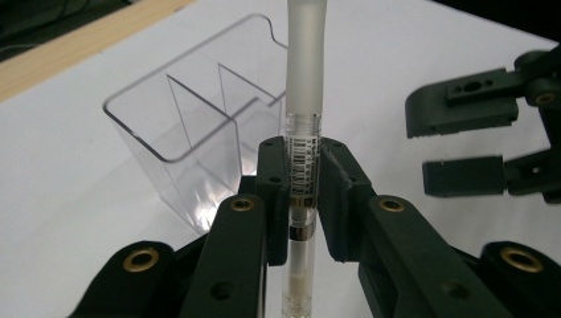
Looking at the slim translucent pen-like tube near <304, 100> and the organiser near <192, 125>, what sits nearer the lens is the slim translucent pen-like tube.
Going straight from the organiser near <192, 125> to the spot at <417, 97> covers 14.8 cm.
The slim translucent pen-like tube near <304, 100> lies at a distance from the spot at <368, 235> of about 4.6 cm.
